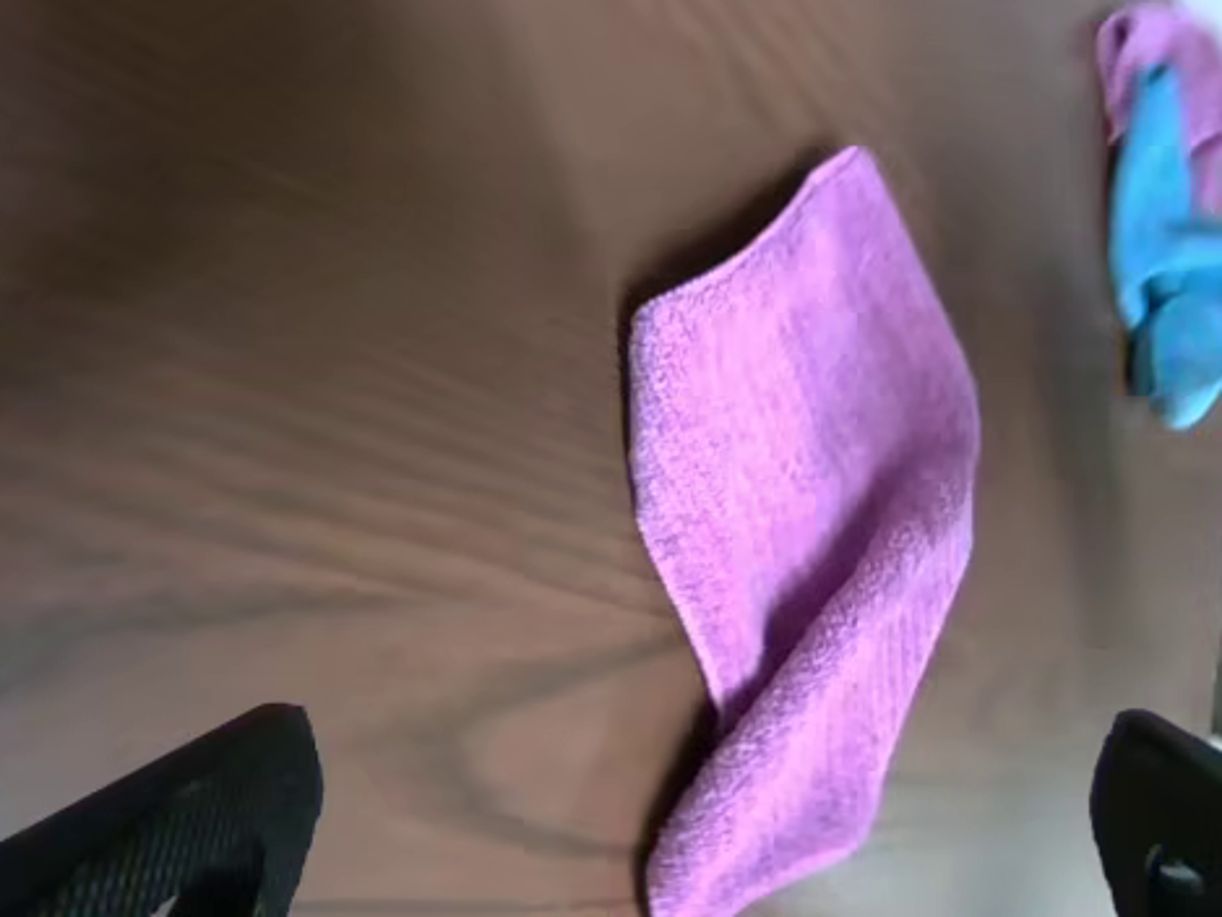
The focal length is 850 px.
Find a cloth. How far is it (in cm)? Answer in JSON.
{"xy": [803, 384], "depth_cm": 30.2}
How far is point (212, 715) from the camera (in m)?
0.177
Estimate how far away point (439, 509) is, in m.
0.213
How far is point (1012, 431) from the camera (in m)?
0.468
